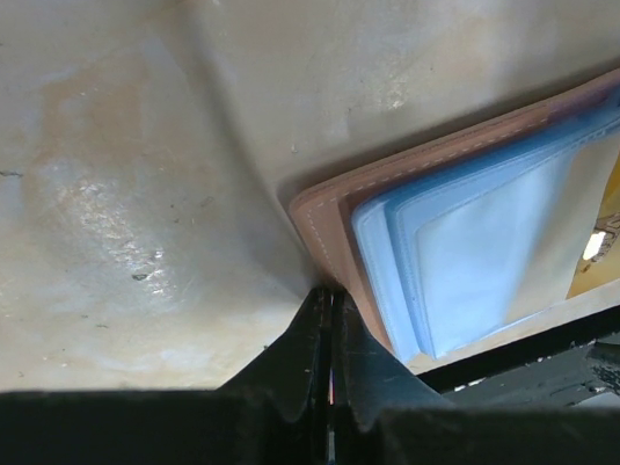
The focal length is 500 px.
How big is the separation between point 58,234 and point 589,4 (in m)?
0.113

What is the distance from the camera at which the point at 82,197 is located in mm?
97

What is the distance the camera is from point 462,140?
0.349 ft

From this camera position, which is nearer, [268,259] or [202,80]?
[202,80]

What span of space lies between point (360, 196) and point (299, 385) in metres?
0.047

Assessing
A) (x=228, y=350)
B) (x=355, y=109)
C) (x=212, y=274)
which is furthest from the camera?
(x=228, y=350)

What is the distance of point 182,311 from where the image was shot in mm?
136

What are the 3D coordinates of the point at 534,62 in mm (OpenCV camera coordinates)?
(45, -34, 99)

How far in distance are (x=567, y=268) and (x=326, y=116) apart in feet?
0.334

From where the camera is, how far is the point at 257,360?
0.092 metres

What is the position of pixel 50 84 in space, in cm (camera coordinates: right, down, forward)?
(-4.0, -2.3, 7.8)

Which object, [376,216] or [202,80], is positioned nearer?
[202,80]

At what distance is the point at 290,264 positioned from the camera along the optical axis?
0.434 ft

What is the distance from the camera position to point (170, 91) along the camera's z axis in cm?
8.5

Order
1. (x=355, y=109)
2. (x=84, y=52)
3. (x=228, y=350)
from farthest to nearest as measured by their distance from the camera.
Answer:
(x=228, y=350) → (x=355, y=109) → (x=84, y=52)

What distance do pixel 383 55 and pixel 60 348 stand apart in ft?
0.364

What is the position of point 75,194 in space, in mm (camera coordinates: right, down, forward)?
(-44, -7, 96)

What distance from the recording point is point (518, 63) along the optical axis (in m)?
0.099

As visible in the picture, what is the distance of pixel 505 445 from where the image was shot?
0.099ft

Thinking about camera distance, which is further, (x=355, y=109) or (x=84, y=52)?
(x=355, y=109)

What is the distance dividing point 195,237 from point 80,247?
24 mm

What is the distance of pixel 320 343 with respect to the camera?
10.0 centimetres
